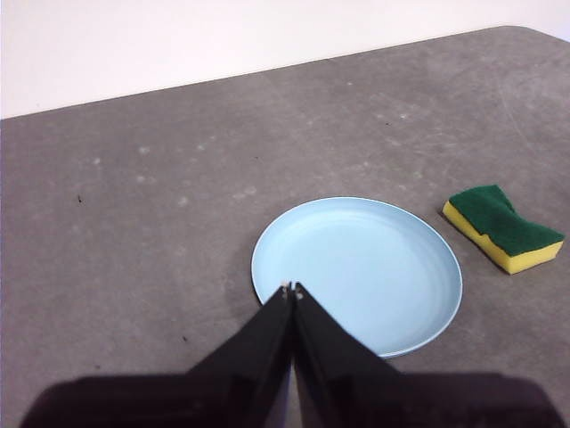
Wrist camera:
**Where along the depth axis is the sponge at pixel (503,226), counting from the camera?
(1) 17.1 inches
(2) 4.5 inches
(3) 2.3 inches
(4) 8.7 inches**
1

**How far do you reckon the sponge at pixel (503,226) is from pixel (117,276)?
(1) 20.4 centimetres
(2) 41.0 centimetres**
2

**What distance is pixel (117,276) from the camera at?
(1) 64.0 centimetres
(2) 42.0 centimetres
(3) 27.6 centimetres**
2

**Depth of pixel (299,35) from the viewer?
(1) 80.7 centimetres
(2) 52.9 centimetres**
1

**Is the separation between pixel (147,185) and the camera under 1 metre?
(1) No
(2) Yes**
2

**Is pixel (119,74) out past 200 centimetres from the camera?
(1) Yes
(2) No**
2

